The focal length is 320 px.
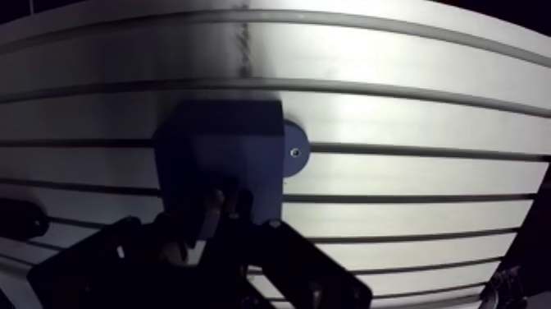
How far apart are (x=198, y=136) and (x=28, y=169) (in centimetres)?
24.4

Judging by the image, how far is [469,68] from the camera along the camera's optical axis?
209mm

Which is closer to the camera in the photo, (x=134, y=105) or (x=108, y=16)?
(x=108, y=16)

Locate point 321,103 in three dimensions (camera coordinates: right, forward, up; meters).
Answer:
(0.037, 0.230, 0.044)

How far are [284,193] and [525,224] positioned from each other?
0.32 m

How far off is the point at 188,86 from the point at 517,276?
244.5 centimetres

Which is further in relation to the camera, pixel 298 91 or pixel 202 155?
pixel 298 91

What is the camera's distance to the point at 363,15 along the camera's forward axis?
196 mm

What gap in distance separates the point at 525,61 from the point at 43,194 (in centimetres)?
50.2

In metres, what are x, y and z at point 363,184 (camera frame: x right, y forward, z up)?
(0.079, 0.264, -0.018)

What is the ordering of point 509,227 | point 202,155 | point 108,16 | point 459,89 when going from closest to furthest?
point 202,155 < point 108,16 < point 459,89 < point 509,227

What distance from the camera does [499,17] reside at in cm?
18.5

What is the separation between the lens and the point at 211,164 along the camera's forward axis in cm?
17.7

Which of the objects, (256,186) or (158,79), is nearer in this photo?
(256,186)

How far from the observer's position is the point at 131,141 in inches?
10.00

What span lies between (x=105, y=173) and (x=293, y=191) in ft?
0.57

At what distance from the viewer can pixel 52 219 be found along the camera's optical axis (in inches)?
11.92

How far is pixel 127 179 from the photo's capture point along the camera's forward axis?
26.7 cm

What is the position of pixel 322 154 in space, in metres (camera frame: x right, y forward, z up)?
(0.040, 0.251, 0.007)

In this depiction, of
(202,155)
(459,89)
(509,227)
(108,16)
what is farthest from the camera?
(509,227)

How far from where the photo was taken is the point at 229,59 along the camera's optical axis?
8.44 inches

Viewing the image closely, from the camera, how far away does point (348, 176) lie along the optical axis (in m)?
0.26

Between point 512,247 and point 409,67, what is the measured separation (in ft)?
1.03
